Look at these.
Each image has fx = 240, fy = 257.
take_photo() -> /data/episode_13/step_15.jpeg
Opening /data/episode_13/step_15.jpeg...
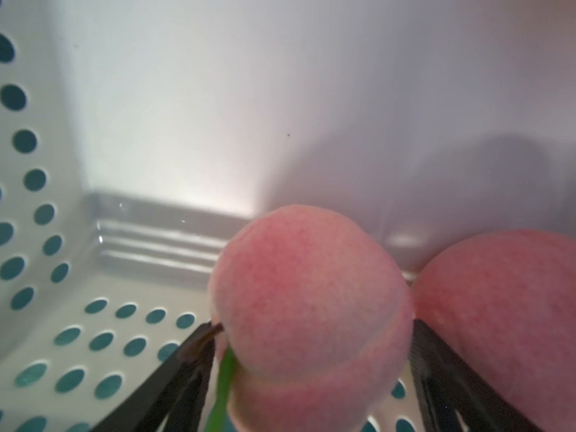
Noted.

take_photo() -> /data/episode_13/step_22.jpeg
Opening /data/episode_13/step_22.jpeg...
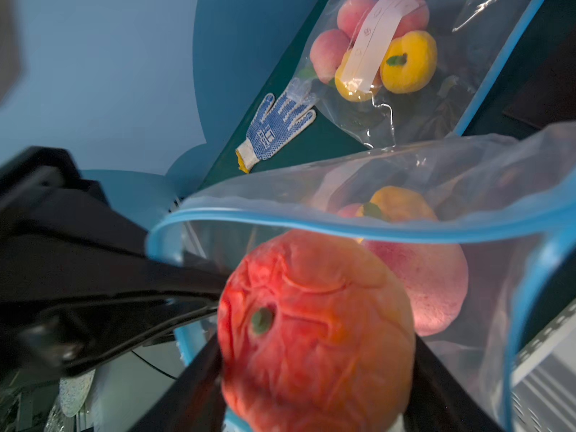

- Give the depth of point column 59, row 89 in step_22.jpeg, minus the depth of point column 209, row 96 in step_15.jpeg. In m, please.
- 0.357 meters
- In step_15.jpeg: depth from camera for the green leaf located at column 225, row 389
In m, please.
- Approximately 0.086 meters
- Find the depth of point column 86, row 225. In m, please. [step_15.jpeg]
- Approximately 0.130 meters
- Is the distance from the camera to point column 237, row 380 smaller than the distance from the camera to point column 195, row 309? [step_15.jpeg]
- Yes
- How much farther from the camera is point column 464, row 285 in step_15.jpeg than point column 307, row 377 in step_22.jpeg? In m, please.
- 0.023 meters
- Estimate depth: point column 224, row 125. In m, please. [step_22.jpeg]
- Approximately 0.633 meters
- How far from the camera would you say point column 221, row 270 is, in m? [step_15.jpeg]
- Approximately 0.095 meters
